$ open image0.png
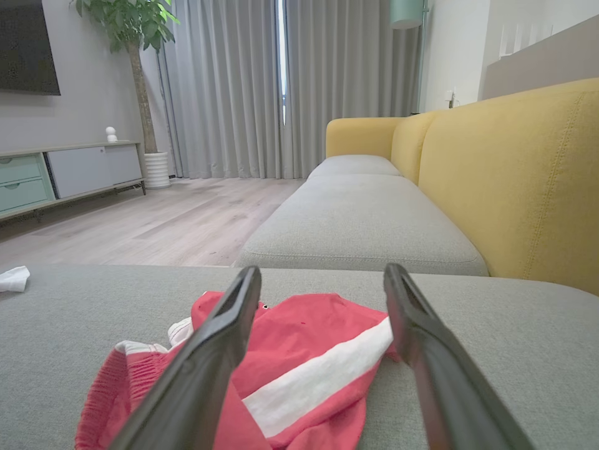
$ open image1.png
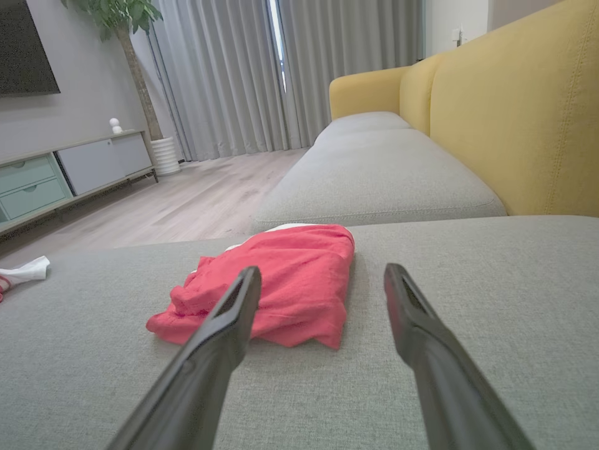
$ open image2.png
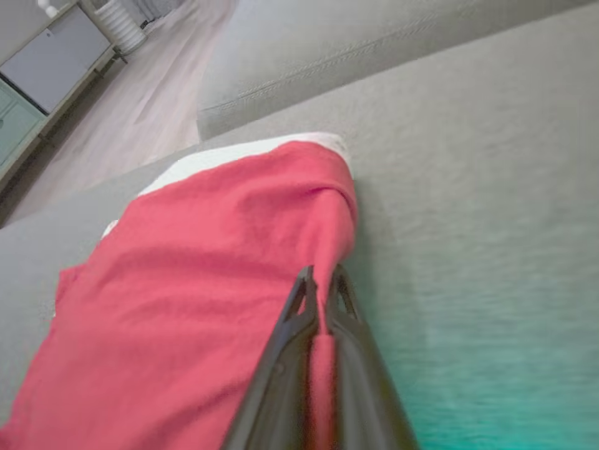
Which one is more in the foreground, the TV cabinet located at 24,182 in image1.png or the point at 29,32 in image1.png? The TV cabinet located at 24,182 in image1.png.
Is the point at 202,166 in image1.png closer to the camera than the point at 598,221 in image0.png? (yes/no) No.
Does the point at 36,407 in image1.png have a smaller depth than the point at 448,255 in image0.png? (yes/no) Yes.
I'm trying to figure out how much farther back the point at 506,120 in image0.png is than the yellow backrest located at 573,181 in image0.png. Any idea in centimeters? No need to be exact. Roughly 19 cm.
